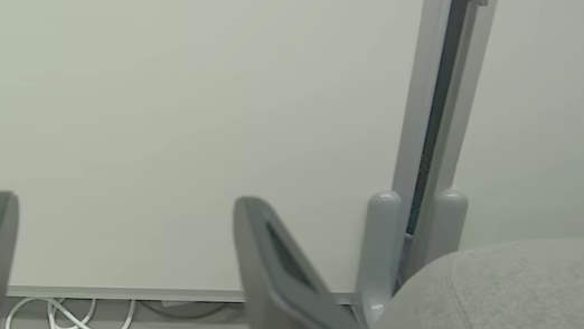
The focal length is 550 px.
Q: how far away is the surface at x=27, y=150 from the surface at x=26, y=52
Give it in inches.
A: That's roughly 5.1 in.
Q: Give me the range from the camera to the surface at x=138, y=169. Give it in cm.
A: It's 68.8 cm away.
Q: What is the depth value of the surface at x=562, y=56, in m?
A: The camera is 0.713 m from the surface at x=562, y=56.
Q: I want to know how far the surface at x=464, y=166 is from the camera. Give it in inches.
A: Its depth is about 29.9 in.
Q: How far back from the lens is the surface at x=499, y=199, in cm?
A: Close to 78.9 cm.
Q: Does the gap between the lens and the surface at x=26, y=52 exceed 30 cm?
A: Yes.
